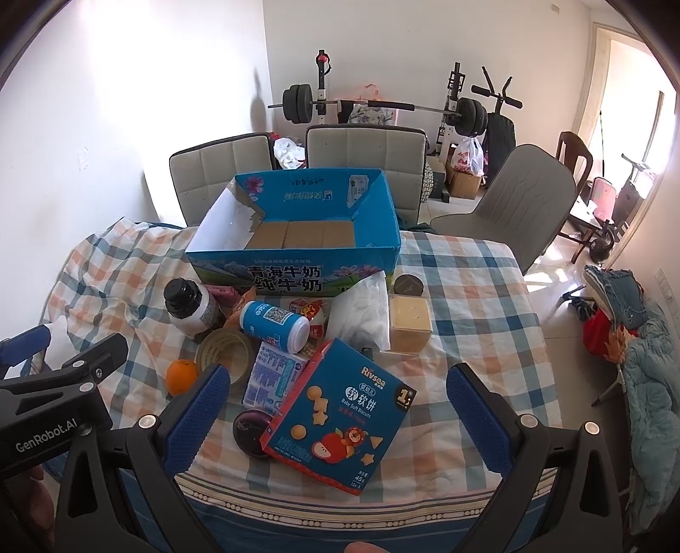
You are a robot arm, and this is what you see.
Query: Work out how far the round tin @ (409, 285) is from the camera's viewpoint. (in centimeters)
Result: 44.0 cm
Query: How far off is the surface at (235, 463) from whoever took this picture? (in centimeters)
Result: 27.7 cm
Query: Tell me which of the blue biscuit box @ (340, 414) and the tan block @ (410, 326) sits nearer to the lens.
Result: the blue biscuit box
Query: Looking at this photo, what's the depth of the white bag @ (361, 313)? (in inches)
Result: 13.0 in
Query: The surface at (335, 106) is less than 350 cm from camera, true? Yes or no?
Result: yes
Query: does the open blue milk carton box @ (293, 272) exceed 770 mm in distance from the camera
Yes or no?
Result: no
